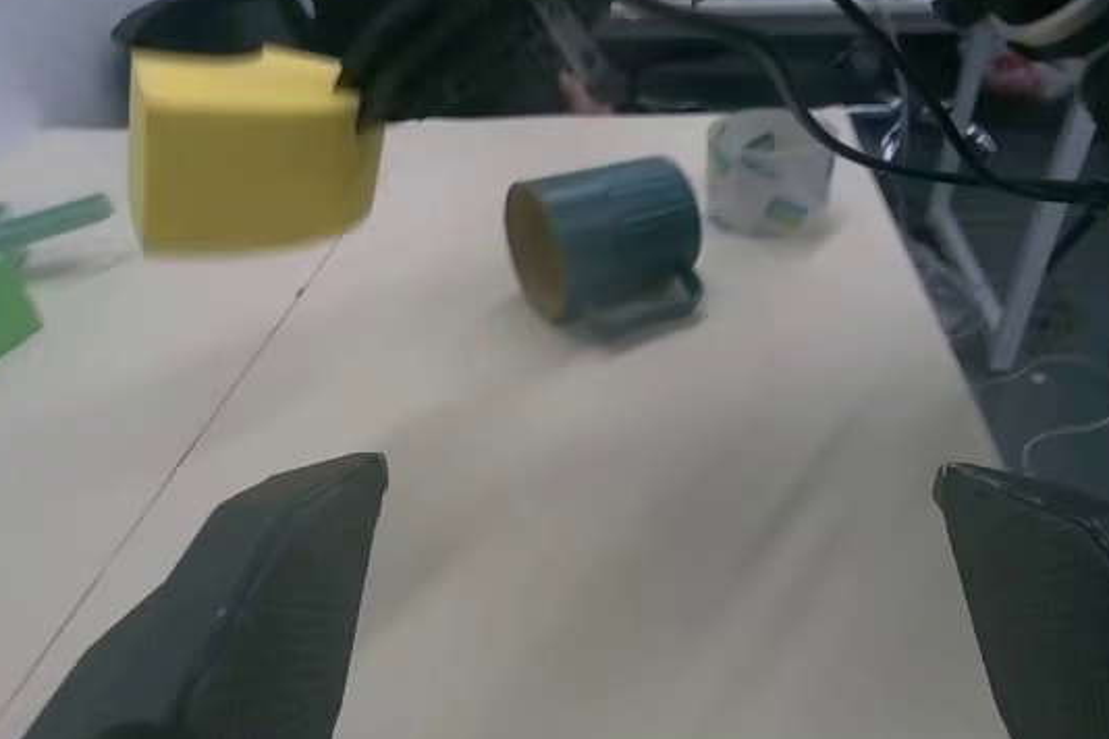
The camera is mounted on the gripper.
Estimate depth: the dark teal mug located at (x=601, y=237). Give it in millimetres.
449
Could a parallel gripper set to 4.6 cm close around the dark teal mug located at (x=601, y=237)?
no
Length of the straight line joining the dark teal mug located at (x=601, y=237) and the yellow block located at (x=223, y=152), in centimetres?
22.1
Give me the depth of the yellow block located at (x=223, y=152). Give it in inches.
10.4
